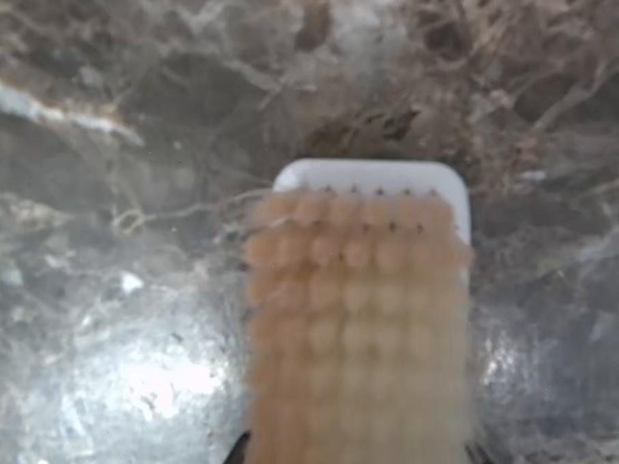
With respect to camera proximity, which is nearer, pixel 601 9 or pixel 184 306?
pixel 601 9

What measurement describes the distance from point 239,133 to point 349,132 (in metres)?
0.020

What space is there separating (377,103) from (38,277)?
72 mm

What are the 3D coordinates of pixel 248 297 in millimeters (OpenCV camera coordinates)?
(-11, 12, 94)

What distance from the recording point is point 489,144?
3.23 inches

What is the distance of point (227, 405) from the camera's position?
3.96 inches

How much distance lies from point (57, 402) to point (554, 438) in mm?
104

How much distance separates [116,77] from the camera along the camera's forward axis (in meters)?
0.084

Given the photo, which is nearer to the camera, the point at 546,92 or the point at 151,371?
the point at 546,92

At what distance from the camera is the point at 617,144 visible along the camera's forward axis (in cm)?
8.0

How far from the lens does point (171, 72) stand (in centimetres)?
8.3

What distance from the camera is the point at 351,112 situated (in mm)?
83

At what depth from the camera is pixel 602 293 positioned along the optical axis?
0.088 meters

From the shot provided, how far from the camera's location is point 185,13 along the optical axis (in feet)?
0.264

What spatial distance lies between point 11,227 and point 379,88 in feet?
0.241

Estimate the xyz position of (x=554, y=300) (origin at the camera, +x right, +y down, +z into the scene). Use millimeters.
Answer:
(49, 13, 89)

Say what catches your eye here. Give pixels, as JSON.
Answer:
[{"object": "tan bristles", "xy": [358, 330]}]
